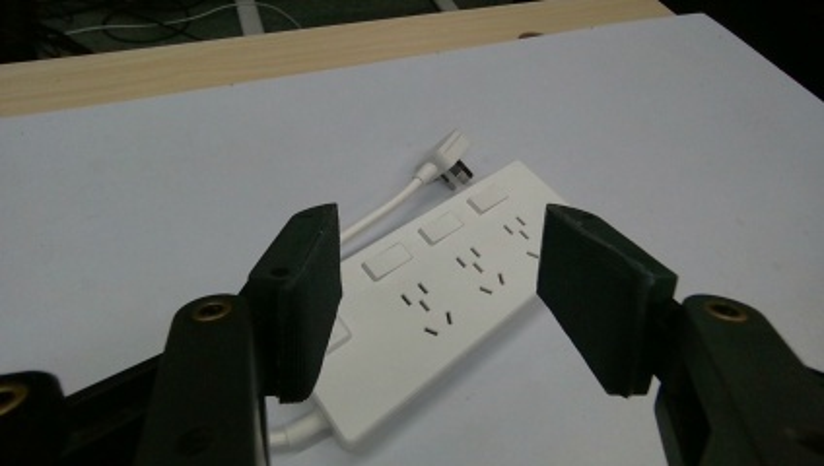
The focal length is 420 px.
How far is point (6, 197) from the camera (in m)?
0.27
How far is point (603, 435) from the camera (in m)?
0.24
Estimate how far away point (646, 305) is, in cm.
7.5
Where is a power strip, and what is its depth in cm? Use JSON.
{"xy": [438, 282], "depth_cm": 25.2}
